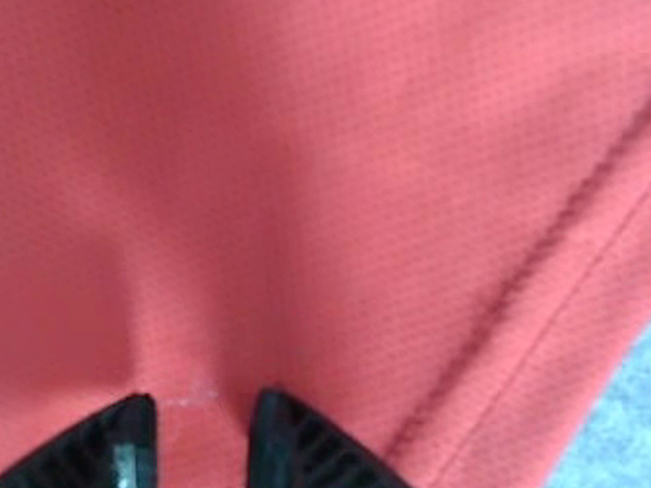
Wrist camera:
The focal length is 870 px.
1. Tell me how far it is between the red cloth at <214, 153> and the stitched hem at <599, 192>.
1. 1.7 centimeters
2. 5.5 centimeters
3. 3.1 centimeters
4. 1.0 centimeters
2.
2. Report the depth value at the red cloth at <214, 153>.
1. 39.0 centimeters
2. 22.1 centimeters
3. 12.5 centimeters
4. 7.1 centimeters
3.
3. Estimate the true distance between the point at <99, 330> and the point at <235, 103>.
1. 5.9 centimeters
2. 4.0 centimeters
2.
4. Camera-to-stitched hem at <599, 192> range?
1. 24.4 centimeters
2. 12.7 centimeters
2.
